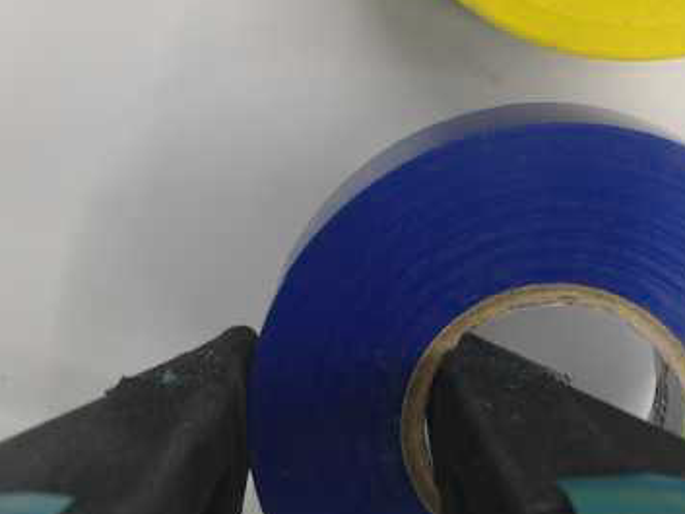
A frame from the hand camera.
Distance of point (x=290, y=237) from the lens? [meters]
It's roughly 0.186 meters from the lens.

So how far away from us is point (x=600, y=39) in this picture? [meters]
Roughly 0.160 meters.

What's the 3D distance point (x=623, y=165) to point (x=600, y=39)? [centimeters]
approx 4.3 centimeters

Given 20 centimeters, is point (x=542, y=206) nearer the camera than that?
yes

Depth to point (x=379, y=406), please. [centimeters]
That's 12.7 centimeters.

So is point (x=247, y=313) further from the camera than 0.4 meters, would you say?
no

